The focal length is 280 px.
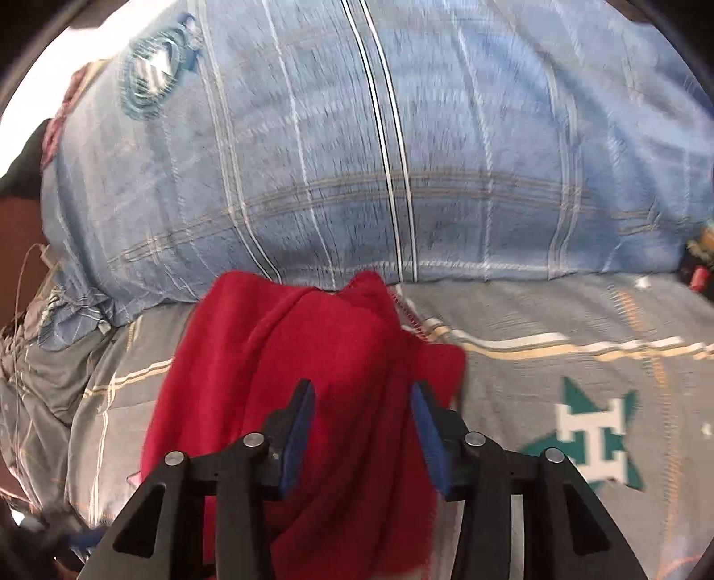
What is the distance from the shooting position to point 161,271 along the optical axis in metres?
0.305

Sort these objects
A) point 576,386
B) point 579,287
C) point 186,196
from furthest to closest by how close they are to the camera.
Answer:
1. point 186,196
2. point 579,287
3. point 576,386

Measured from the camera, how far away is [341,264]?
272 millimetres

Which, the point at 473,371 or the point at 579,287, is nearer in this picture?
the point at 473,371

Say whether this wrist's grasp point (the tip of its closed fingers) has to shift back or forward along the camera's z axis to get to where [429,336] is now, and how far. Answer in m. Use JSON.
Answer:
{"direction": "forward", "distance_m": 0.082}

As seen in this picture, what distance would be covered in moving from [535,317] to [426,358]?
0.105 metres

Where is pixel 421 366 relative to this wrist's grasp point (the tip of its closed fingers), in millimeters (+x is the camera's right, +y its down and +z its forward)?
(39, -4, 42)

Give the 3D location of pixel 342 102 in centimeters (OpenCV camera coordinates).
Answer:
(-1.3, -17.7, 17.7)

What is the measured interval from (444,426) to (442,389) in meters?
0.083

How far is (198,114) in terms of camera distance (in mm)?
190

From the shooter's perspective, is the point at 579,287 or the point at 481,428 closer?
the point at 481,428

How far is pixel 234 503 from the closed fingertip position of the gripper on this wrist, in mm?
86

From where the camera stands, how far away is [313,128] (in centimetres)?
19.4

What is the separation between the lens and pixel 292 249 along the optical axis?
26.9 cm

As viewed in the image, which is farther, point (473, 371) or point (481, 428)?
point (473, 371)

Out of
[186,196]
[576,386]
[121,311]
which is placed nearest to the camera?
[576,386]

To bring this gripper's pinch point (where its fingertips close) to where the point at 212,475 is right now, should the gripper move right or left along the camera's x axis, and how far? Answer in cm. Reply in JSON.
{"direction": "left", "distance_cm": 4.4}

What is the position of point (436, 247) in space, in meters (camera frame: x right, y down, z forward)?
(0.073, -0.065, 0.245)

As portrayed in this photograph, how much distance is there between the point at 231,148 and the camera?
0.693 feet

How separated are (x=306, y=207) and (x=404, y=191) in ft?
0.293

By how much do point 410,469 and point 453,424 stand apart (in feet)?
0.221

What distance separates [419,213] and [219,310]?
0.613 feet

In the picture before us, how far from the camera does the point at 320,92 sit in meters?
0.174

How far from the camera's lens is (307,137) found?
199mm

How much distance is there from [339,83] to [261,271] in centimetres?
21.6

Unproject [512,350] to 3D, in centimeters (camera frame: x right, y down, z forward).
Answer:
(11.6, 2.5, 18.3)

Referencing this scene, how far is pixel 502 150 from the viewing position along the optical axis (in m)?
0.169
